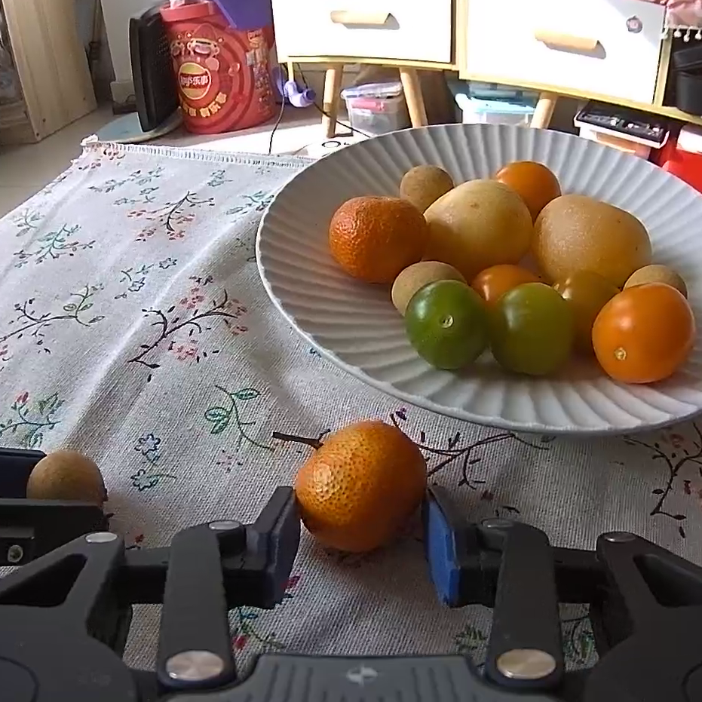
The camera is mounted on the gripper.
From the camera's view, is it untrue that the orange at column 362, row 483 is not to the left of the brown fruit at column 72, row 476? Format: JSON
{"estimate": "no"}
If you sort the brown fruit at column 72, row 476 and the orange at column 362, row 483 by x ascending, which is at index 0, the orange at column 362, row 483 or the brown fruit at column 72, row 476? Format: JSON
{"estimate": "the brown fruit"}
